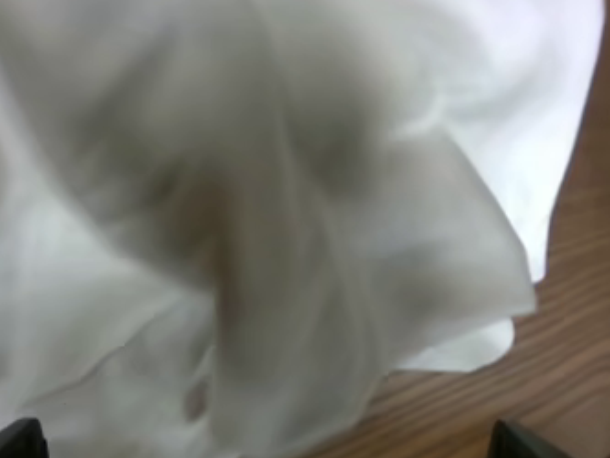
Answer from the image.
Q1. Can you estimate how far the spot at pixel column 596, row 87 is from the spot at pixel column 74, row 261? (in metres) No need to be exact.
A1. ~0.26 m

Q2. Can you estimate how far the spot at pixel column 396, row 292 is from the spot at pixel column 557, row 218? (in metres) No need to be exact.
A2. ~0.18 m

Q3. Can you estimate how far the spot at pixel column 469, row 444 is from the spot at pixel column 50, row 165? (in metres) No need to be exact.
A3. ~0.26 m

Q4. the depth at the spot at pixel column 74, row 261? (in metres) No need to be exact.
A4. ~0.16 m

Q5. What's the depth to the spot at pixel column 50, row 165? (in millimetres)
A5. ~149 mm

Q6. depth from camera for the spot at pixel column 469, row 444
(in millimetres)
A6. ~313 mm

